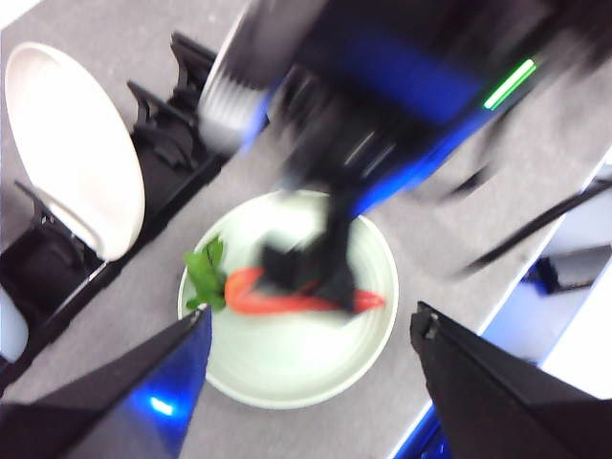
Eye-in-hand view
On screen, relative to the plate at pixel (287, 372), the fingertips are higher.
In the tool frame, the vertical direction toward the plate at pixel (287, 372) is down.
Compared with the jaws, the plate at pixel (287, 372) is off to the left.
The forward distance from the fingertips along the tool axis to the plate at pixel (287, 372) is 0.196 m.
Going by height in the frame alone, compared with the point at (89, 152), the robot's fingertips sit lower.
